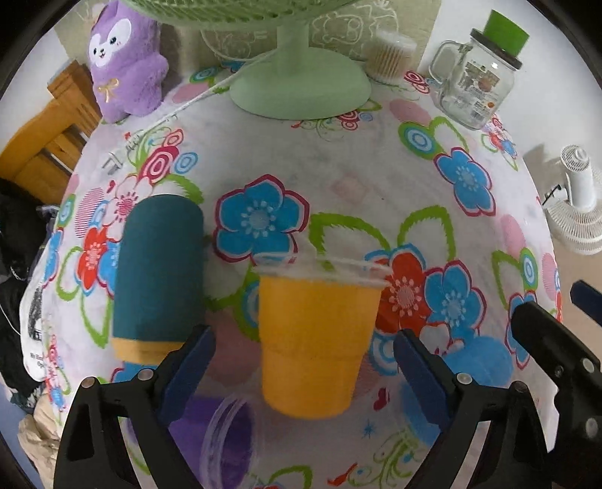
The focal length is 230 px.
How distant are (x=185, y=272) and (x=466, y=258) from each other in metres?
0.223

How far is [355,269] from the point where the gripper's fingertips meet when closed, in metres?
0.061

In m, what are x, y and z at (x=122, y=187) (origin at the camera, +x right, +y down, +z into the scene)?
(-0.200, -0.083, 0.188)

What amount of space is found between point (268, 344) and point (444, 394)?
0.276ft

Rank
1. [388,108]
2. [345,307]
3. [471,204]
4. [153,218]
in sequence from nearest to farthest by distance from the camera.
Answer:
[345,307] < [153,218] < [471,204] < [388,108]

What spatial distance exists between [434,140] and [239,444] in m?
0.340

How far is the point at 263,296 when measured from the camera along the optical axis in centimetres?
11.5

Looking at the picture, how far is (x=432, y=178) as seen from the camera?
0.191 metres

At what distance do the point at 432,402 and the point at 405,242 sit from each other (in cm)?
13.2

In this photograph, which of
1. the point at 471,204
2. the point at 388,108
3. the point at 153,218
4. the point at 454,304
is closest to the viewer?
the point at 153,218

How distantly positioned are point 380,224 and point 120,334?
0.656 ft

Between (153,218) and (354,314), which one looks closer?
(354,314)

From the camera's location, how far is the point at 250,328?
0.514ft

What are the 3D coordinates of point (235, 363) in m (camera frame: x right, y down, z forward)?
(-0.048, 0.073, 0.150)

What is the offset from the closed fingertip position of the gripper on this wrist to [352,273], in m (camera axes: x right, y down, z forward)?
(0.036, -0.026, 0.036)

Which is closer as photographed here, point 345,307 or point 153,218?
point 345,307

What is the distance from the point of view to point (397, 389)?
14.5 cm

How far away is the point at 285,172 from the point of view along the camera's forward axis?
0.189 metres

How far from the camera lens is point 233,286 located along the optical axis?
16.4 cm

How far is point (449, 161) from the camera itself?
0.199 meters

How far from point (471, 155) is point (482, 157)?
0.024 metres

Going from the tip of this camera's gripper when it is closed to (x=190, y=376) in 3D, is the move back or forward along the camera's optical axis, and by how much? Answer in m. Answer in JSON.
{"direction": "back", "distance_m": 0.049}

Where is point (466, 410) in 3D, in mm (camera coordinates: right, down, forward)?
(52, 47, 48)

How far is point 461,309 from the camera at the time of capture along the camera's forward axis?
160 mm

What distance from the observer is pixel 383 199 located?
0.183 m

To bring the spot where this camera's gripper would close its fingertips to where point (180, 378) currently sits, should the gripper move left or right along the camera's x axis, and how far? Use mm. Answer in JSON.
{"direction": "left", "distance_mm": 47}

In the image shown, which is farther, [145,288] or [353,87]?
[353,87]
